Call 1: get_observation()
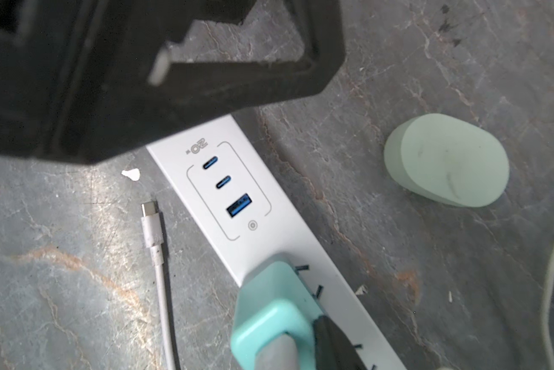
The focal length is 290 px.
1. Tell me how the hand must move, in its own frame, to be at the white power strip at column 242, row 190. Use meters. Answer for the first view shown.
0.006m to the left / 0.009m up / 0.060m forward
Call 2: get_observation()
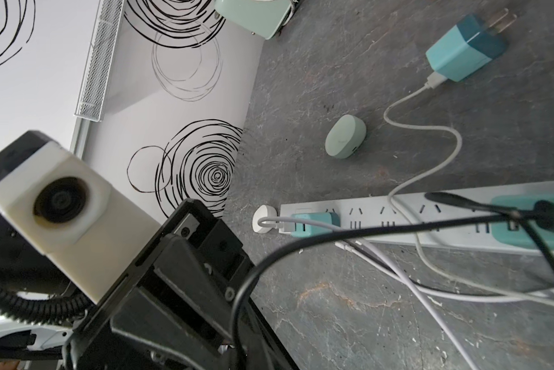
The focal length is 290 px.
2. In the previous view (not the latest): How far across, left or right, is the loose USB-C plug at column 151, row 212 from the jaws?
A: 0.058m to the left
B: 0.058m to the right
A
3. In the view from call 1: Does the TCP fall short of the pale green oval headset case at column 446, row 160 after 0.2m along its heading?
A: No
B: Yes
A
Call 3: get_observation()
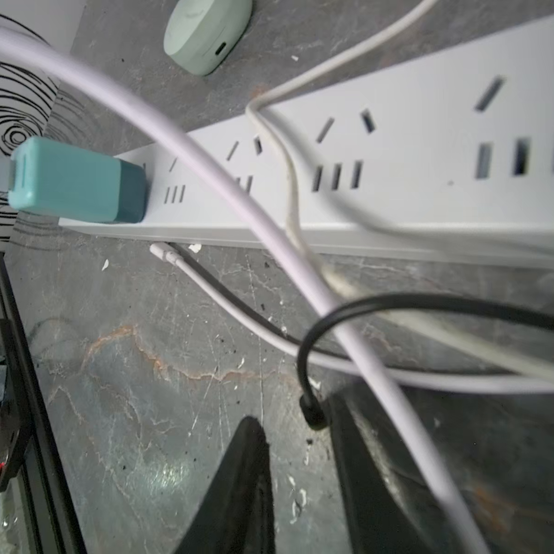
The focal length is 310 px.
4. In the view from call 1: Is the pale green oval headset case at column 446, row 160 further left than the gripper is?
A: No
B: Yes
A
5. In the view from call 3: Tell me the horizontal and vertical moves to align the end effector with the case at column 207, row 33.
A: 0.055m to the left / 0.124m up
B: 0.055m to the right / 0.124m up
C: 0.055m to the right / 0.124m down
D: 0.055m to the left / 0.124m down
A
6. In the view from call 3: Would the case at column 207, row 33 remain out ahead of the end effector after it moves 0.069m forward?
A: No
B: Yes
B
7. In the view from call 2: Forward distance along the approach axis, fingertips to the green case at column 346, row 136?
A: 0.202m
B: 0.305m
B
